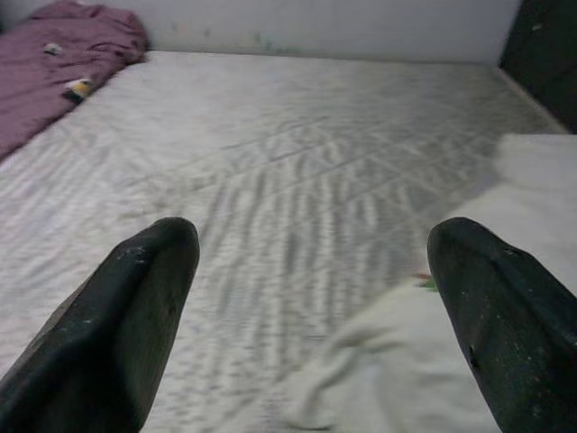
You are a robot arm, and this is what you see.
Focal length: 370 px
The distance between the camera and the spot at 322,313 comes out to 483 millimeters.
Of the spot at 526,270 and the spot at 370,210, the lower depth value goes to the spot at 526,270.
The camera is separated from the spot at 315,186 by 702 millimeters.
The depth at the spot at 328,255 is 563 millimeters.
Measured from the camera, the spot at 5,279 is 523 millimeters away.
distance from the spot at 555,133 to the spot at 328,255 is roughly 724 millimeters
